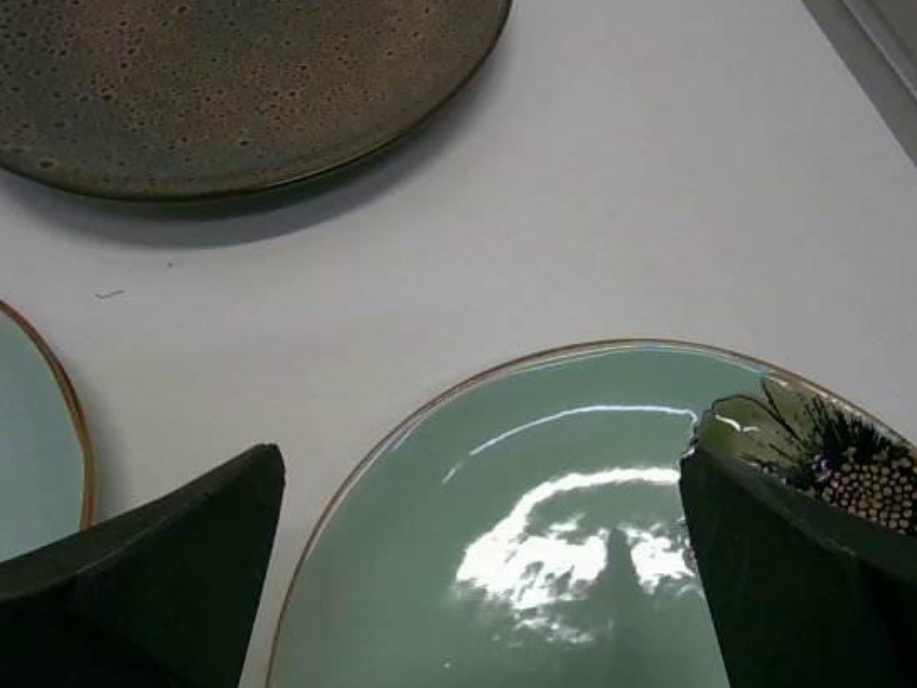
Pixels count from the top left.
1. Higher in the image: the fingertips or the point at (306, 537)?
The fingertips.
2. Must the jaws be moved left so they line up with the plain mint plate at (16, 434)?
Yes.
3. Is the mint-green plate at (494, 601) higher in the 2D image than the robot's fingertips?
No.
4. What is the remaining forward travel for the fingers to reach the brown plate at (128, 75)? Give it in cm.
Approx. 18.3 centimetres.
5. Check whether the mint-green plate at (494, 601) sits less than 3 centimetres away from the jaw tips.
No.
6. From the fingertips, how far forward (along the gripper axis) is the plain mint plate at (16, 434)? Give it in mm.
Approx. 36 millimetres.
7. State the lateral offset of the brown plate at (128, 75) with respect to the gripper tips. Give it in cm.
Left by 14.3 centimetres.
